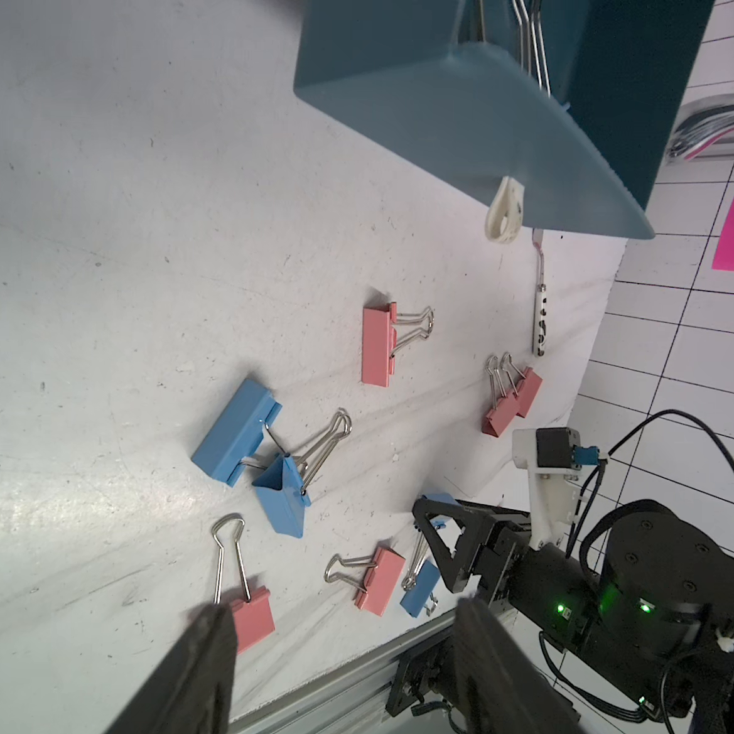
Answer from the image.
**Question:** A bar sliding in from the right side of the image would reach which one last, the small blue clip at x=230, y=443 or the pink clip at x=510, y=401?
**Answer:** the small blue clip

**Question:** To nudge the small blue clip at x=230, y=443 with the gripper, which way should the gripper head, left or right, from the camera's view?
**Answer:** left

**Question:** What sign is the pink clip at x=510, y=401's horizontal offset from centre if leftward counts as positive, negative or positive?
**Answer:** negative

